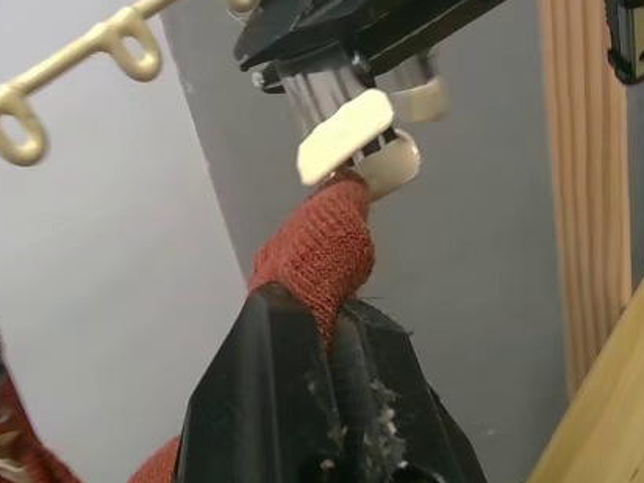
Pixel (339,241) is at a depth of 9 cm.
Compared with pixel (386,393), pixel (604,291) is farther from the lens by 46 cm.
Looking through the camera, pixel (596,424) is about 35 cm away.
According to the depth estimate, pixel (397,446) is 6 cm from the camera.
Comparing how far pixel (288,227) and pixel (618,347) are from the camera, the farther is pixel (618,347).
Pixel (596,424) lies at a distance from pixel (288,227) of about 32 cm.
